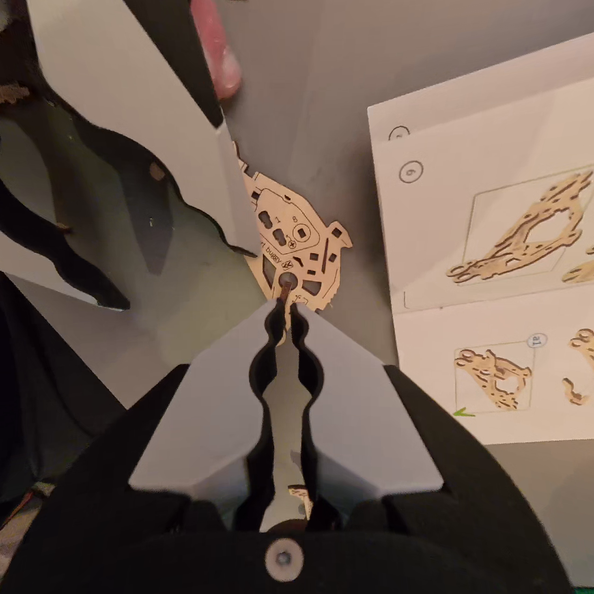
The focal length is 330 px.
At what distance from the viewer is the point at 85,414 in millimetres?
256

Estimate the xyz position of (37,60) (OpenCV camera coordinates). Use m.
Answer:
(-0.055, -0.049, 0.074)

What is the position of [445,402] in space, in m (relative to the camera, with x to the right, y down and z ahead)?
(0.080, 0.058, 0.173)

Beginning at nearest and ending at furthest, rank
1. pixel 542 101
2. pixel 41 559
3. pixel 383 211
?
pixel 41 559 < pixel 542 101 < pixel 383 211

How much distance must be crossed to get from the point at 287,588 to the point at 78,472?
1.84 inches

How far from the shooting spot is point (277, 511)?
23.2cm

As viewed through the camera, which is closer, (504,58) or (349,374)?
(349,374)

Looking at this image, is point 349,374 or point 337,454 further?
point 349,374

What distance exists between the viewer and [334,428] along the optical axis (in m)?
0.073

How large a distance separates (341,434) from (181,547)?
0.126ft

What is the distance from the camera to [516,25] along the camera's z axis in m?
0.120

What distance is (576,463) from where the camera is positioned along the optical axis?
174 mm

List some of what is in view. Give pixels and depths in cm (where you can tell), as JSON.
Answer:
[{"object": "flat wooden plate", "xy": [303, 238], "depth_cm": 15.3}, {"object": "small wooden peg", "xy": [284, 293]}, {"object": "open instruction booklet", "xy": [531, 238], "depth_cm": 11.7}]

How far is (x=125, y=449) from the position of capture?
0.066m

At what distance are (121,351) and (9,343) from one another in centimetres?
9.6

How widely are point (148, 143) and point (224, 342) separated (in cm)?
5.9

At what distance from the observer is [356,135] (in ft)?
0.453

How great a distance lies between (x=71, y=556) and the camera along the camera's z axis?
4.7 centimetres
